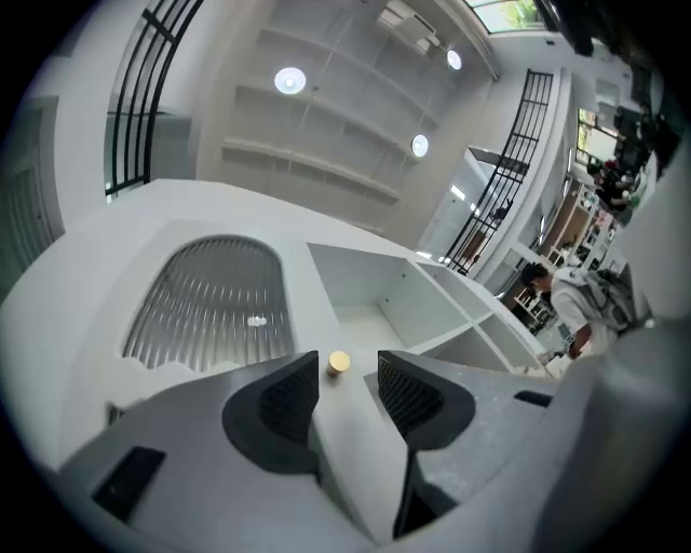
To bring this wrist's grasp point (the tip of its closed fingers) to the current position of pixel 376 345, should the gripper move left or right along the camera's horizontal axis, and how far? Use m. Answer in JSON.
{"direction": "right", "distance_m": 0.083}

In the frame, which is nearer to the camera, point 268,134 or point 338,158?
point 268,134

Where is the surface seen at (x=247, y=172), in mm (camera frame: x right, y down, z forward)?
(-2368, -2381, 3097)

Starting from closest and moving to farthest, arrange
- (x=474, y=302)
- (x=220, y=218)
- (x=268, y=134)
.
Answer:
(x=474, y=302), (x=220, y=218), (x=268, y=134)

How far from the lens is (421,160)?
434.5 cm

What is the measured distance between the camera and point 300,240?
0.360 m

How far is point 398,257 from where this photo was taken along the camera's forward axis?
0.552m

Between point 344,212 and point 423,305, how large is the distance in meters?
4.779

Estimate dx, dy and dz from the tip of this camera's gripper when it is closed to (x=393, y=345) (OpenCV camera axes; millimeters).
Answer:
(150, 200, 427)

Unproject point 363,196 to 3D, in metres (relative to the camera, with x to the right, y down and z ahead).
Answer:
(0.444, -2.372, 4.685)

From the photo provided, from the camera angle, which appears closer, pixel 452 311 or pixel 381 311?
pixel 452 311

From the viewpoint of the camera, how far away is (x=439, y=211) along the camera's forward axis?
4.625m

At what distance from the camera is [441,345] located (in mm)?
280

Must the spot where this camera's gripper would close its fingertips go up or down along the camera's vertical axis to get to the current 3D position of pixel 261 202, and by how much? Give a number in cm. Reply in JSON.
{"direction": "up", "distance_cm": 69.1}

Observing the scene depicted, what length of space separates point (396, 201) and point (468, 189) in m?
2.518

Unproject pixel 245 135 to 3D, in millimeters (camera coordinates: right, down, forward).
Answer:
(-2238, -3002, 2538)

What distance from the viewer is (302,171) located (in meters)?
3.583

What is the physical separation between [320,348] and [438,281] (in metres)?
0.727

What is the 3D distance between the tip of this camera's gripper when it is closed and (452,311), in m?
0.431

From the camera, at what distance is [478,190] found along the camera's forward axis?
4.465 m

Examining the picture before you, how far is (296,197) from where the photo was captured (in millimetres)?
3965

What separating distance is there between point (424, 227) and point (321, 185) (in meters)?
3.391

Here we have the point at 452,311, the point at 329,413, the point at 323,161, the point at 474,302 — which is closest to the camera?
the point at 329,413

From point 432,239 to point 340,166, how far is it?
388.4 centimetres

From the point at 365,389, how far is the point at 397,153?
5416 millimetres

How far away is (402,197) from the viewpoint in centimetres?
513.9

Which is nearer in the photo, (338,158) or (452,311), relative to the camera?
(452,311)
